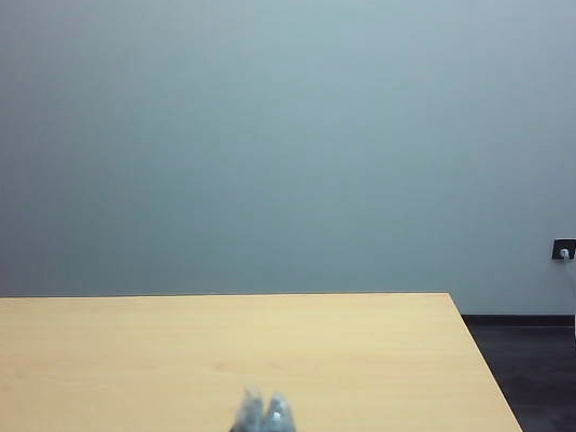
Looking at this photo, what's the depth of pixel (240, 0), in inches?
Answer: 65.5 inches.
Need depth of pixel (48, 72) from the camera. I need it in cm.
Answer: 174.3 centimetres.
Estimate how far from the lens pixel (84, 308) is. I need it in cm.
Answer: 79.7 centimetres.
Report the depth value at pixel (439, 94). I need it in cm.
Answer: 177.0 centimetres.
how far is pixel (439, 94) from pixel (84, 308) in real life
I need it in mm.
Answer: 1437 millimetres.
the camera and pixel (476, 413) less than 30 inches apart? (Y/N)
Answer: Y.
